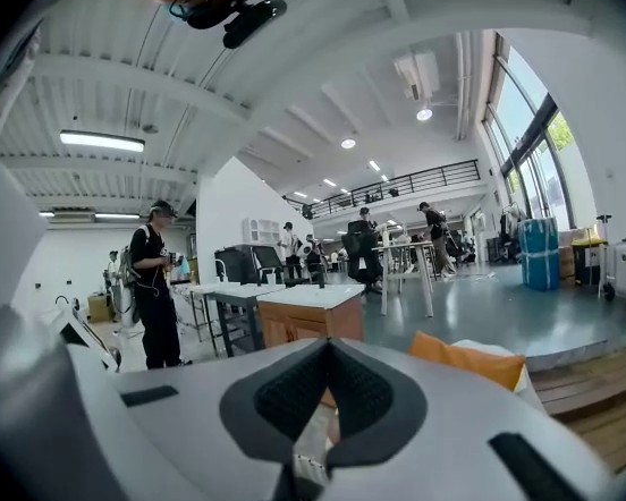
**Question:** dist the point at (x=474, y=291) to the point at (x=368, y=235)? Answer in feet.
**Answer:** Estimated: 5.8ft.

**Question:** I'm trying to tell which is farther from the camera, the point at (x=368, y=235) or the point at (x=290, y=300).
**Answer:** the point at (x=368, y=235)

**Question:** Checking: how far is the point at (x=358, y=306) from my camera right now? Answer in feet.
**Answer:** Its depth is about 3.3ft.

**Question:** Please report the distance between the lens and the point at (x=220, y=132). Answer in feet.
**Answer:** Depth: 6.8ft.

**Question:** What's the front-to-back distance from the point at (x=248, y=305) to the point at (x=474, y=291), relative to the camera? Answer in feet.
**Answer:** 1.7ft.

**Question:** how far is it the point at (x=358, y=306) to the point at (x=290, y=300)
Answer in feet.
**Answer:** I'd say 1.4ft.

**Question:** Tell me how far into the scene the point at (x=195, y=151) sits, measured from the camera. Answer in feet.
**Answer:** Its depth is about 7.8ft.

**Question:** Between the point at (x=248, y=305) and the point at (x=195, y=151), how far is it? Answer in feet.
**Answer:** I'd say 9.2ft.

